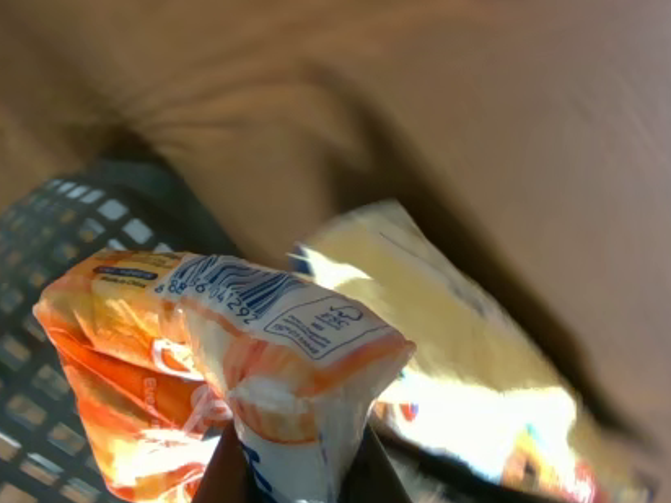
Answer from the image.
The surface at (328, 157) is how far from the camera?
244 millimetres

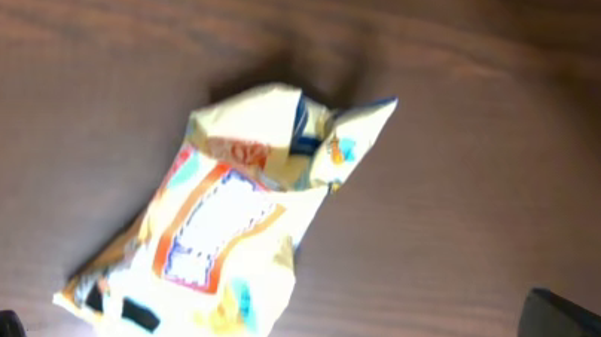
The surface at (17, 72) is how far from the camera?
280 millimetres

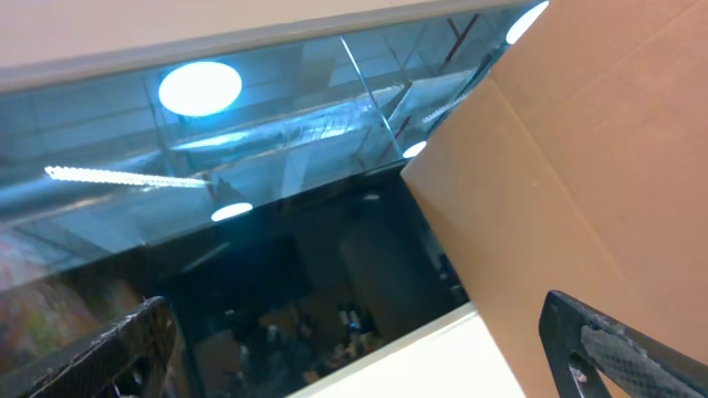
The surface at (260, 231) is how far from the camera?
3720 millimetres

